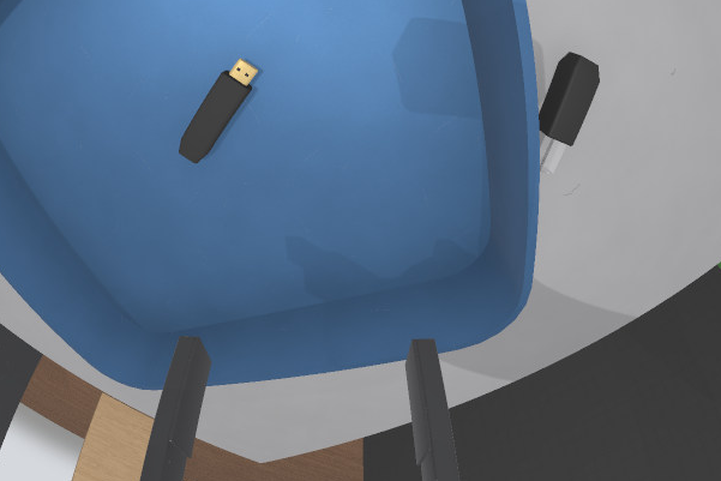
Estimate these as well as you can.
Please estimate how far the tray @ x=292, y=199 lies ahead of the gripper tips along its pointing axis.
7 centimeters.
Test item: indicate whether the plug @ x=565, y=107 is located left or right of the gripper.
Right.
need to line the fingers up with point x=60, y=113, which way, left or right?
Left.
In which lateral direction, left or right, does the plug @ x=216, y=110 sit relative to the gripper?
Left.
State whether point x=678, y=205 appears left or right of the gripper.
Right.
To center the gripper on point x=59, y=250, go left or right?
Left.
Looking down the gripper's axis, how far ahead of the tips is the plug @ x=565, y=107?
6 centimeters.
